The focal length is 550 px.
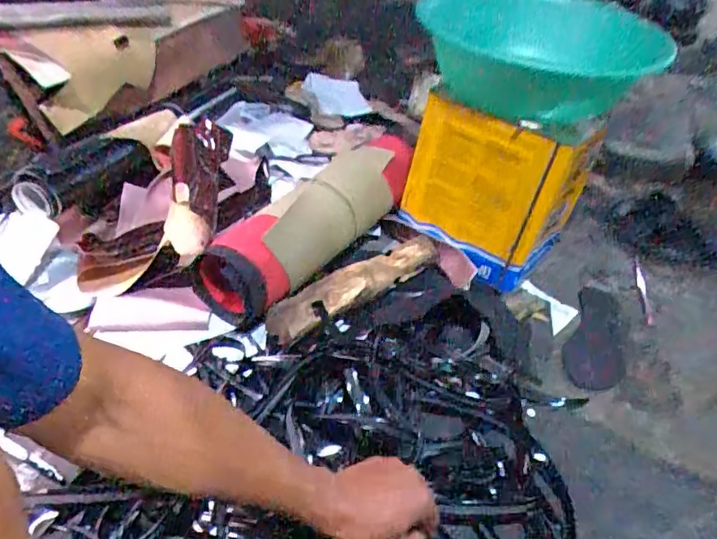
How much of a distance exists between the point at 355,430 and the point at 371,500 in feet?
0.384

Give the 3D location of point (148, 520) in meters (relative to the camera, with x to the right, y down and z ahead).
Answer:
(-0.193, 0.231, 0.504)

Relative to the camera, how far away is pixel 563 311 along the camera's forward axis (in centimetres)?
90.7

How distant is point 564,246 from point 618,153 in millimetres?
200

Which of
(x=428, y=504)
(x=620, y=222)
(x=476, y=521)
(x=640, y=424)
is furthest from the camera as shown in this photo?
(x=620, y=222)

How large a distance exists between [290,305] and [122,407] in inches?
16.04

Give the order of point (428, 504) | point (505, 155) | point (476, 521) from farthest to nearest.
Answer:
point (505, 155), point (476, 521), point (428, 504)

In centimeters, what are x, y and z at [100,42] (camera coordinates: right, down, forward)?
(-42.4, -37.3, 90.4)

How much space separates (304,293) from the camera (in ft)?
2.544

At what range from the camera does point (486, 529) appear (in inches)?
22.58

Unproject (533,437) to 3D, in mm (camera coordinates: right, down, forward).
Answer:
(214, 205, 673)

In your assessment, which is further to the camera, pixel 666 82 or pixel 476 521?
pixel 666 82

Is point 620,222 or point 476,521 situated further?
point 620,222

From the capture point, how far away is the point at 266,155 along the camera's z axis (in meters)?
1.003

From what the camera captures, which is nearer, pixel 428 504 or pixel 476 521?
pixel 428 504

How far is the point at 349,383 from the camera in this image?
2.153 feet

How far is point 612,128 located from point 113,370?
2.741 feet

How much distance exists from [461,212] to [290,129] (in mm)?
397

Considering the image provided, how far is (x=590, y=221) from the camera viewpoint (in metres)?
1.047

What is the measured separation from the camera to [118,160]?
0.873 m

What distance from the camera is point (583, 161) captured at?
853mm

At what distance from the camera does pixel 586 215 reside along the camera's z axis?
1047 millimetres

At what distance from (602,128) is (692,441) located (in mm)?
461
